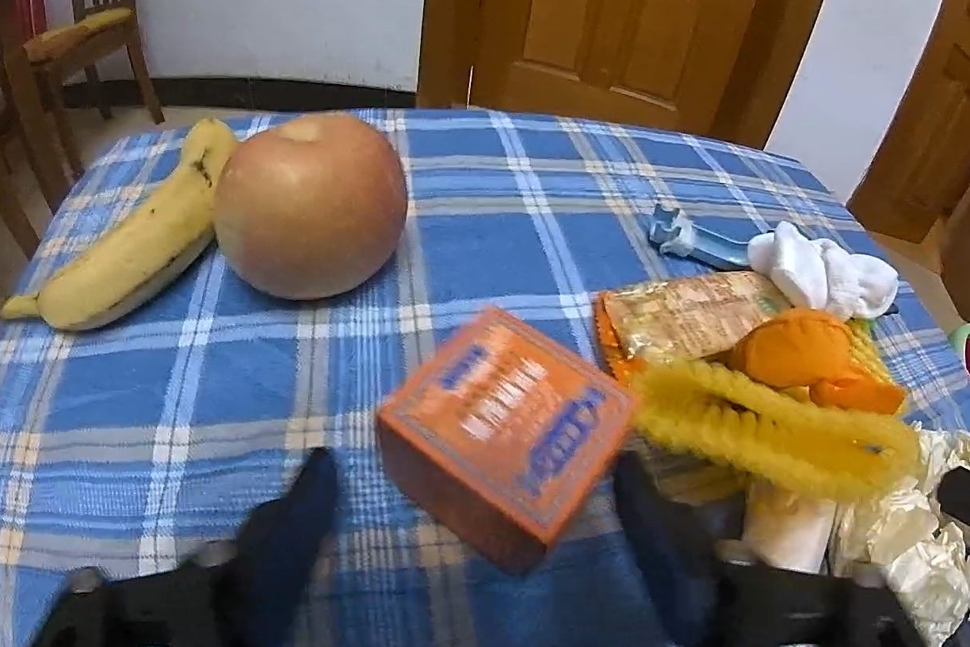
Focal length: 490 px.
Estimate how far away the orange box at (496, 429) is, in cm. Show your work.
Actual span ≈ 4.8 cm
Edge pixels: (417, 371), (586, 496)
Span in the image = √((586 - 417)² + (496 - 371)²) = 210 px
Distance = focal length × actual span / span in the image = 490 × 4.8 / 210 = 11.2 cm
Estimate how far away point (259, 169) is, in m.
0.134
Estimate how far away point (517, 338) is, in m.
0.122
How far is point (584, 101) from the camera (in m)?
1.374
